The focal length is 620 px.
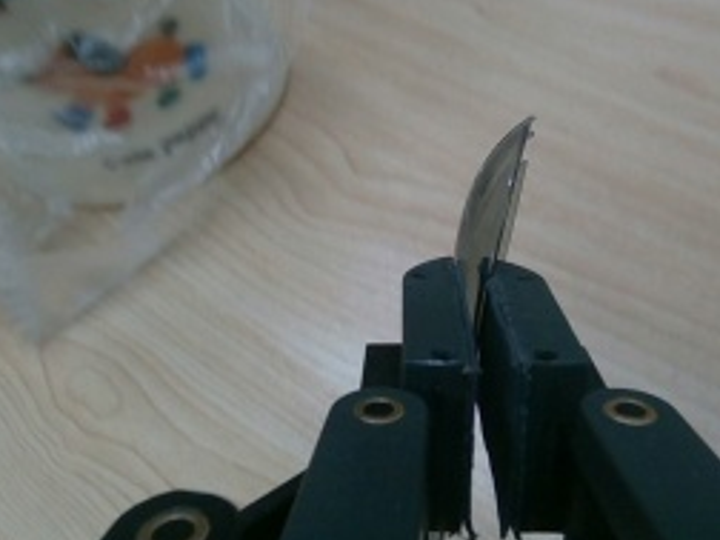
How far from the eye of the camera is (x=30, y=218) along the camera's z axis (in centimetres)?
24.8

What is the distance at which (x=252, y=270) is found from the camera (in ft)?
0.74

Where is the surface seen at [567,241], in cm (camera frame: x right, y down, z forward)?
(7.0, -1.0, 20.4)

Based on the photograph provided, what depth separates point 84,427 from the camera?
204mm

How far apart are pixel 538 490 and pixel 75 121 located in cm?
19.9

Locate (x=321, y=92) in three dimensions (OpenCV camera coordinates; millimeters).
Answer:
(-16, -77, 273)

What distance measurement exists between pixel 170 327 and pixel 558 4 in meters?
0.22

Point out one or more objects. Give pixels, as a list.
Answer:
- strip (498, 192)

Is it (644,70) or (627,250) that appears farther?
(644,70)

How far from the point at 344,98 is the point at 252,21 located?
5.8 centimetres

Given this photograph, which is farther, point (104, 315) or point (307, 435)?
point (104, 315)

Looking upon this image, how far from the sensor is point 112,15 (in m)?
0.20

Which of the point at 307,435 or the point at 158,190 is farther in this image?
the point at 158,190

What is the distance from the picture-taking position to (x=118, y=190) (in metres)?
0.24

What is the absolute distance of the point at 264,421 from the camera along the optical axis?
19.1cm

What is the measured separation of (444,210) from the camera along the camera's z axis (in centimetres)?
22.2

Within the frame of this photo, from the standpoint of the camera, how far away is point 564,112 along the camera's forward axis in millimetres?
236

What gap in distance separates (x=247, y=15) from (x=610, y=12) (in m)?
0.16
